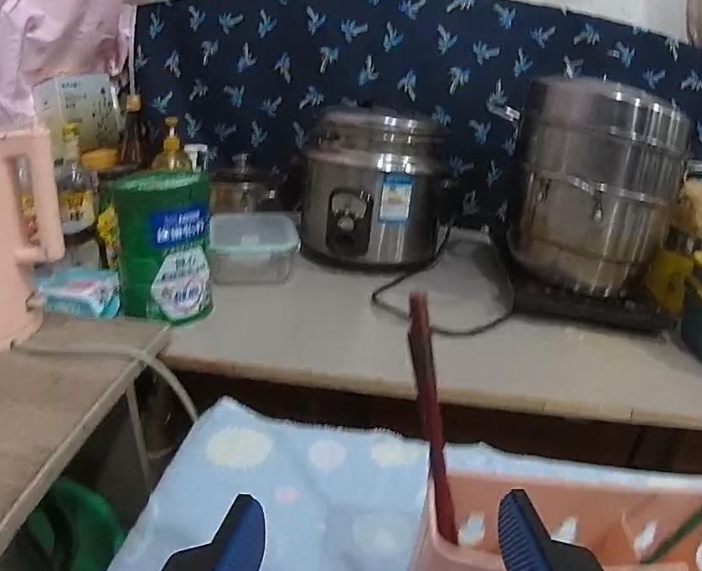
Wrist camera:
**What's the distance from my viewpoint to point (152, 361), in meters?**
Its depth is about 0.518 meters.

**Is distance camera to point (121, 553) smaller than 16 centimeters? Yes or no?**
no

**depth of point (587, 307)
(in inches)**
28.4 inches from the camera.

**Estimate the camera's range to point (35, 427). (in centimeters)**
The camera is 39.3 centimeters from point (35, 427).

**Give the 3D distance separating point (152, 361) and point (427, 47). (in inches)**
About 31.6 inches, straight-line.

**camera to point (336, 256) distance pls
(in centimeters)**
It's 83.8 centimeters away.

